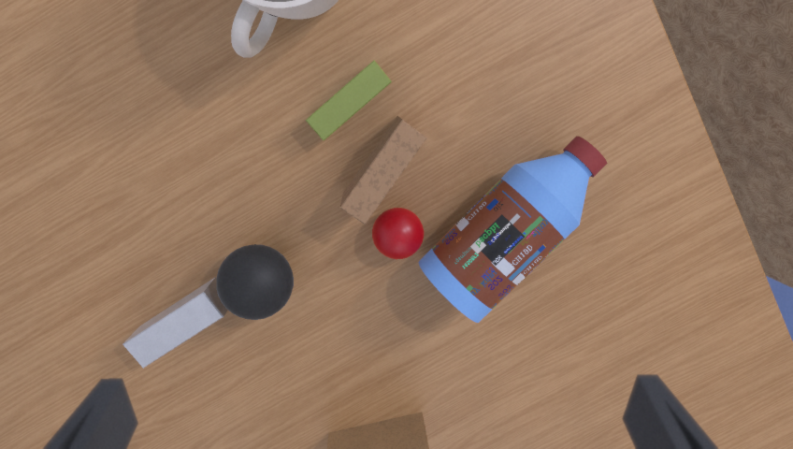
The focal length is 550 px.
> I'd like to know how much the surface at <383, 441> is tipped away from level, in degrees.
90
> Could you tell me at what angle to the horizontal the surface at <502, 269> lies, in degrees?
9
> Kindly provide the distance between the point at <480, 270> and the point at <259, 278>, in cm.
16
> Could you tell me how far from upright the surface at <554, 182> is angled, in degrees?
49
